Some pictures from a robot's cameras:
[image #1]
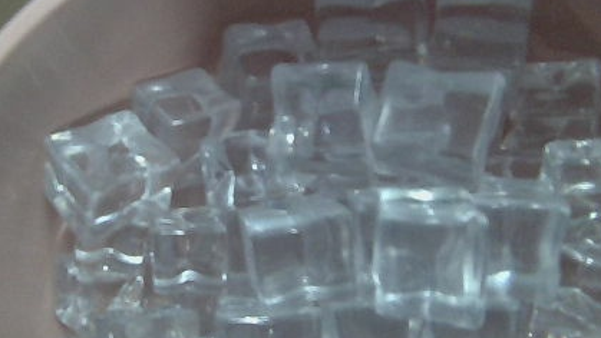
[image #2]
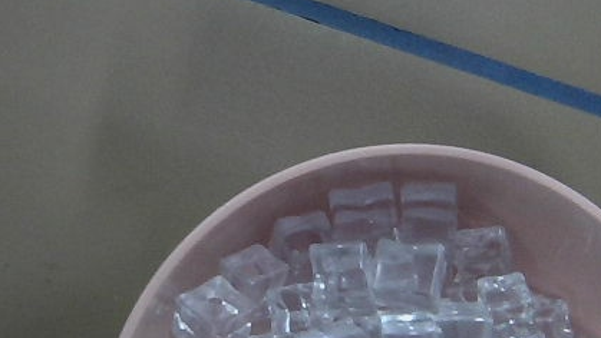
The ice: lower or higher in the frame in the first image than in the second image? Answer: higher
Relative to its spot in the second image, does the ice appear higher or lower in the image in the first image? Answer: higher
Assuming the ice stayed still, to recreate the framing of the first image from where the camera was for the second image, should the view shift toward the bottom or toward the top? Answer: toward the bottom
